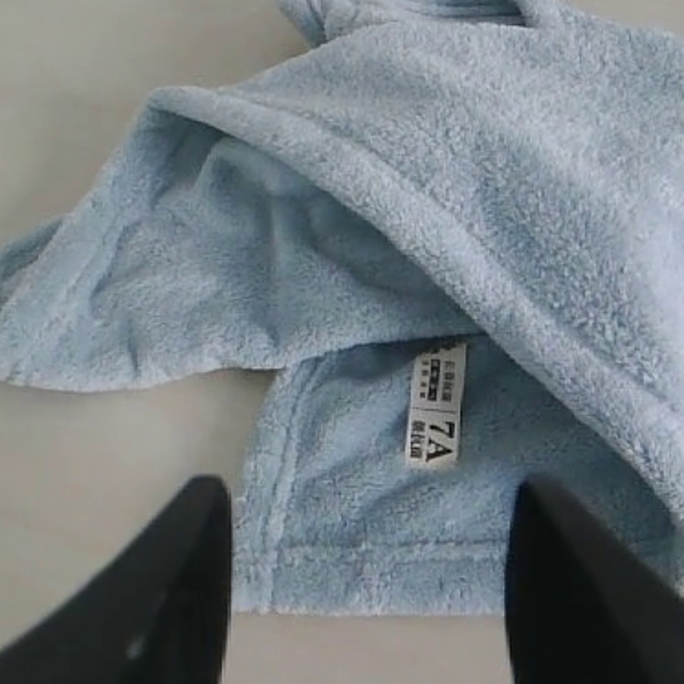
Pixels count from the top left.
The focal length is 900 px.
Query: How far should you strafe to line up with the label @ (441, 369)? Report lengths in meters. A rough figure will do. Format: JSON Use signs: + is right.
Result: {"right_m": 0.03}
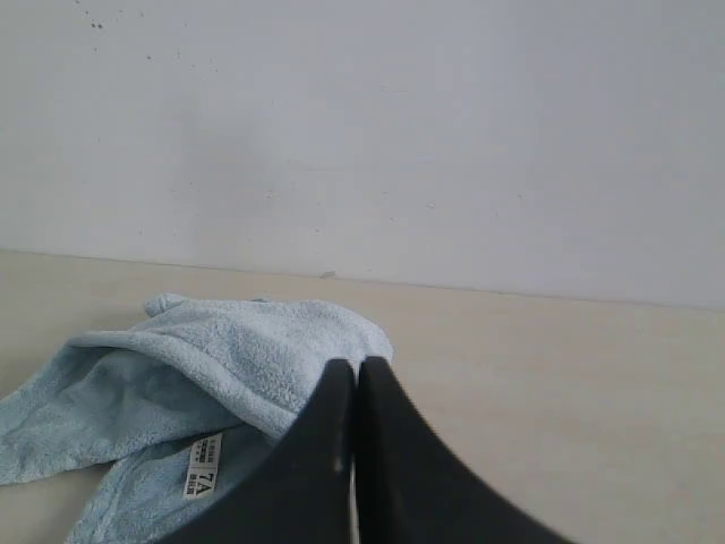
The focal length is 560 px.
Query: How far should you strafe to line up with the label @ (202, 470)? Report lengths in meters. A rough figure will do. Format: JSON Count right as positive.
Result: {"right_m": -0.11}
